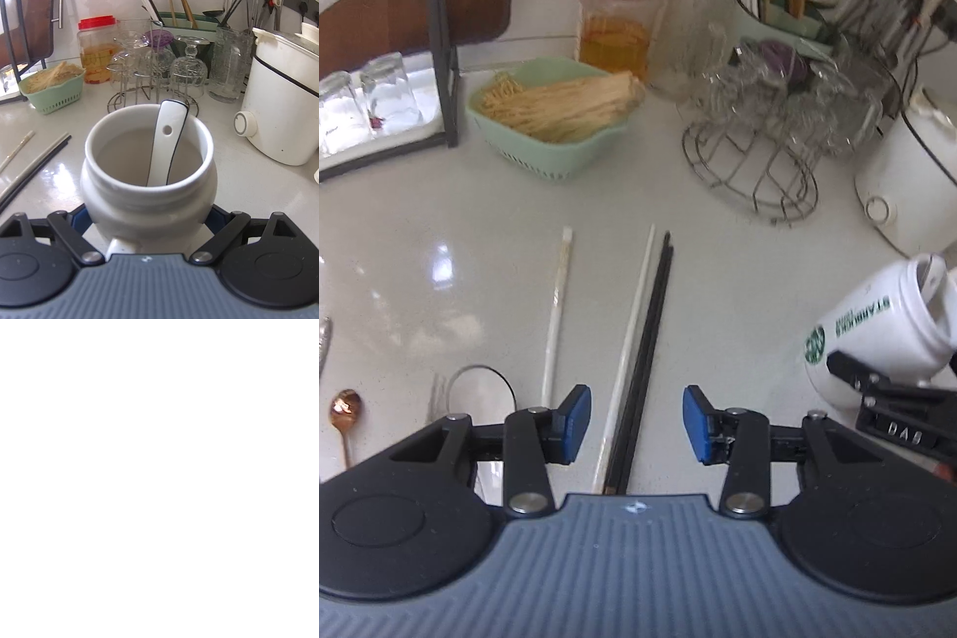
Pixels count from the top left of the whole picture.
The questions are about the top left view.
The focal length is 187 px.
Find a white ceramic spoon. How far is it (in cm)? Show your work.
Position in the image: (167, 142)
Opposite edges: (153, 141), (176, 146)
Span in the image = sqrt((176 - 153)^2 + (146 - 141)^2) = 24 px
Actual span ≈ 1.3 cm
Depth = focal length * actual span / span in the image = 187 * 1.3 / 24 = 10.1 cm
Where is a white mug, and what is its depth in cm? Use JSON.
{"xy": [148, 178], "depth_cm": 11.2}
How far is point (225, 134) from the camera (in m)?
0.297
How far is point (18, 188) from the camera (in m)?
0.213
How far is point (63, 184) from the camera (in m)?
0.225
